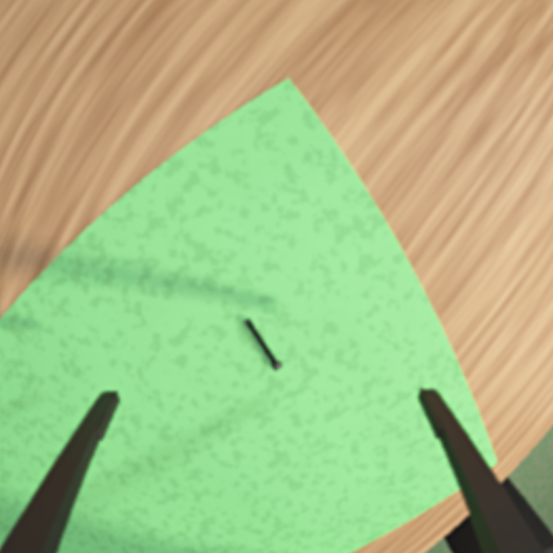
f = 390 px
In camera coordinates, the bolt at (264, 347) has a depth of 158 millimetres.
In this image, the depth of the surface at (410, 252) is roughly 160 millimetres.
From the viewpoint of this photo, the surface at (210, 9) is 133 millimetres away.
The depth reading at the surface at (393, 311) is 164 millimetres.
